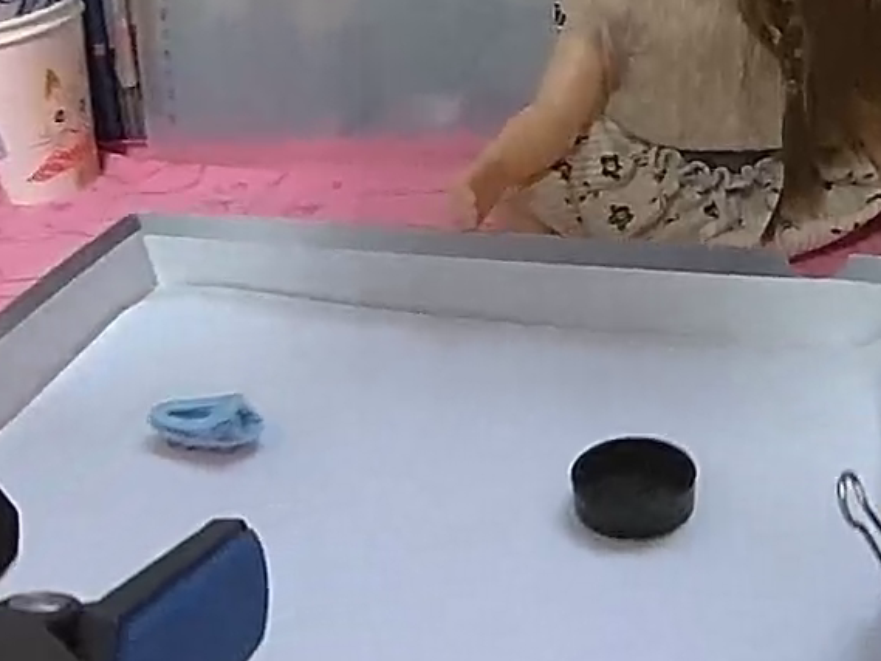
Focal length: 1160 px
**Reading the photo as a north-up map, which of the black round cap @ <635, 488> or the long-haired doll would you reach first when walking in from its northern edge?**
the long-haired doll

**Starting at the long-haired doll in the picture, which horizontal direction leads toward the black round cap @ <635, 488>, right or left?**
left

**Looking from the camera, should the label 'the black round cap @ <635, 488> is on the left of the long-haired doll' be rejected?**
no

